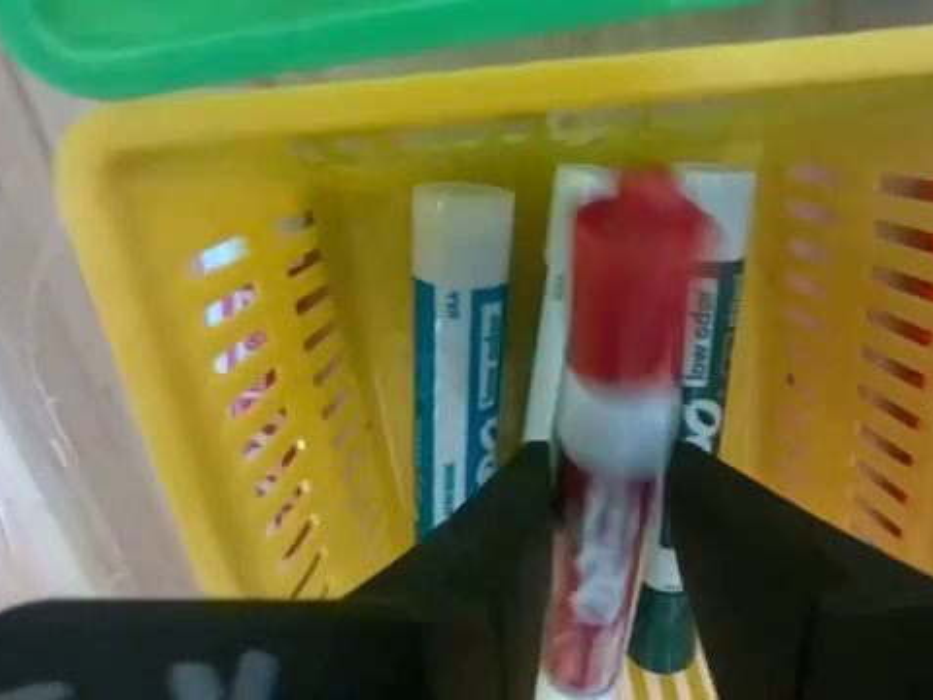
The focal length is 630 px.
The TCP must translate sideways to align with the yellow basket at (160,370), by 2 inches left.
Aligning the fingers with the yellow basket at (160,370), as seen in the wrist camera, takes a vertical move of 1 inch up.
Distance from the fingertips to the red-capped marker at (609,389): 1 inch.
